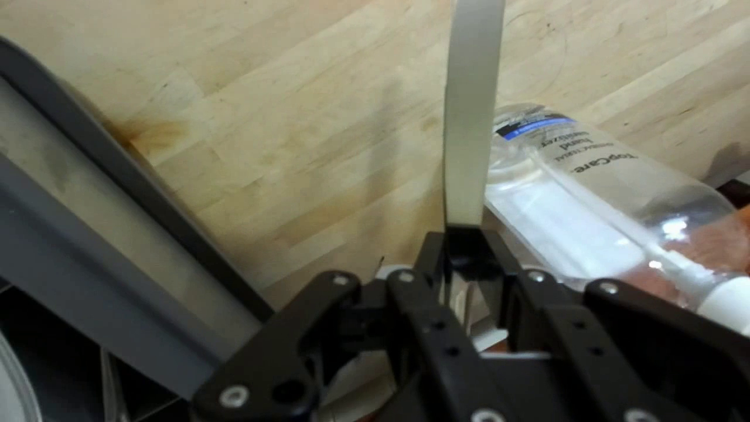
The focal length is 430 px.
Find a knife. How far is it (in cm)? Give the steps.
Location: (471, 118)
Opposite edges: (444, 110), (494, 115)
Span in the image = sqrt((494 - 444)^2 + (115 - 110)^2) = 50 px
True span: about 1.6 cm
Depth = focal length * true span / span in the image = 430 * 1.6 / 50 = 13.8 cm
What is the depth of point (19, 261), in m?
0.163
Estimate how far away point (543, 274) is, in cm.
13.0
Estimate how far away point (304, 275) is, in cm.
39.2
